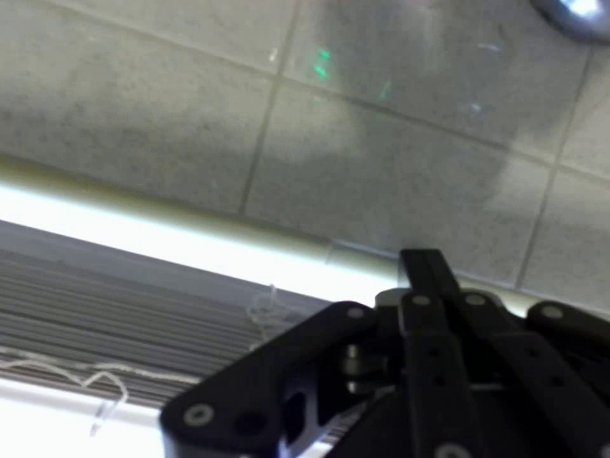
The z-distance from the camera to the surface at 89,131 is 15.7 cm.
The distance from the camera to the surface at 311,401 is 10.5 cm.
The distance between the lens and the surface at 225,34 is 15.5 cm.
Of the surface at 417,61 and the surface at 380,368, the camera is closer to the surface at 380,368.
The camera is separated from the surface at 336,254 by 17.1 cm.
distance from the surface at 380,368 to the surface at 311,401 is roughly 2.6 cm
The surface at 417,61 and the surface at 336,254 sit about 7.4 cm from each other.
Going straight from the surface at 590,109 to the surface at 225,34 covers 13.5 cm.
